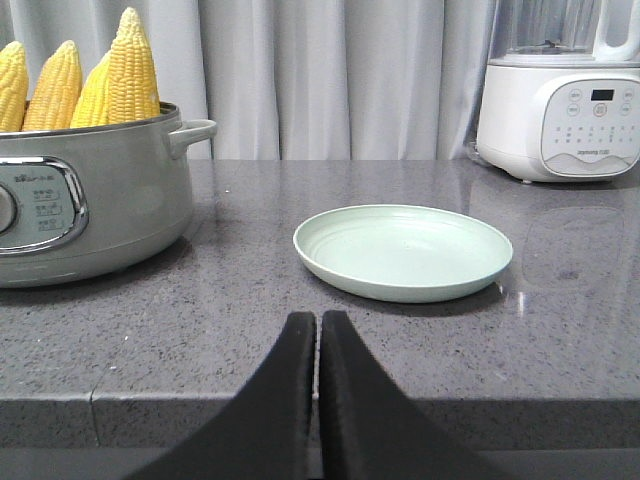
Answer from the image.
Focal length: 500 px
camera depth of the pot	392 mm
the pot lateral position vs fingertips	left 173 mm
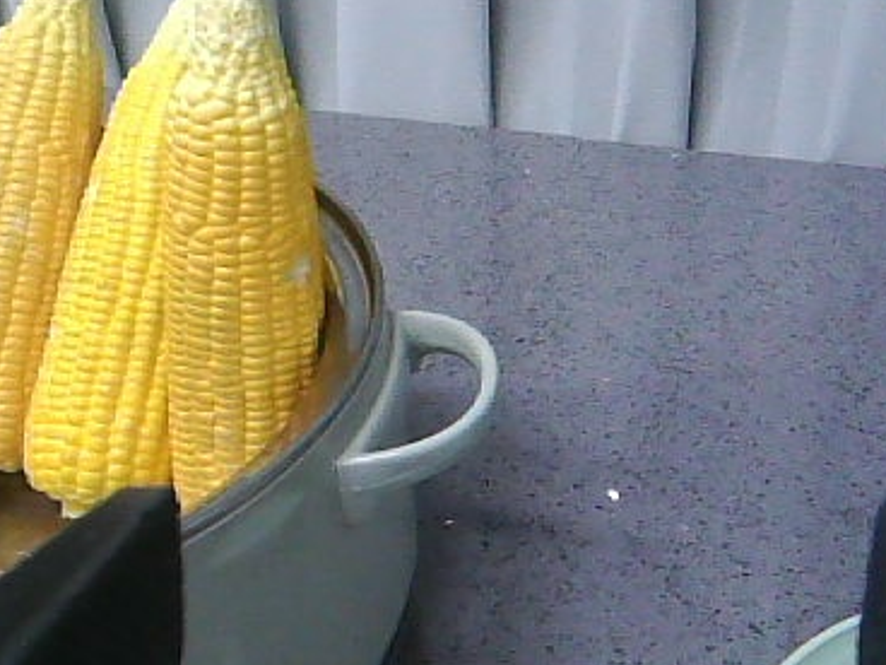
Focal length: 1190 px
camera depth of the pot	315 mm
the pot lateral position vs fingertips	left 60 mm
